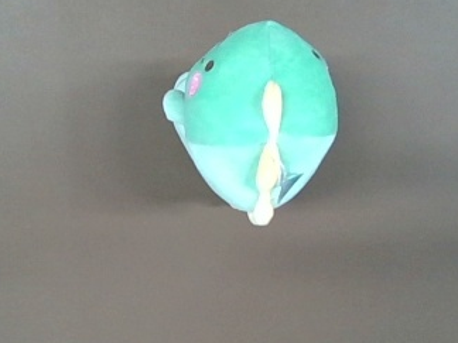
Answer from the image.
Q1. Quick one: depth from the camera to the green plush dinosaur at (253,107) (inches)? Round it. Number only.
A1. 13

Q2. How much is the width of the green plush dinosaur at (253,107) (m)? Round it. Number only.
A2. 0.11

